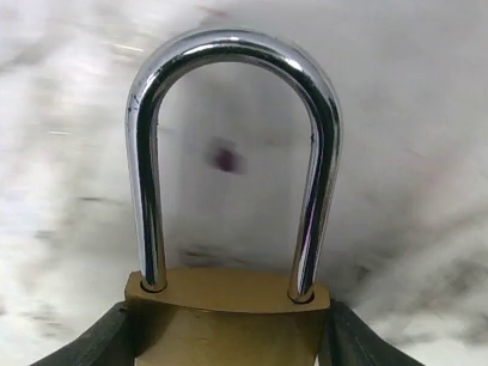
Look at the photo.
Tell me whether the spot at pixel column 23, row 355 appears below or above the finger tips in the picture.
Below
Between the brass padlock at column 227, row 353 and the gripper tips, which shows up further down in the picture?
The brass padlock at column 227, row 353
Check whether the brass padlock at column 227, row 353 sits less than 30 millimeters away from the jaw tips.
Yes
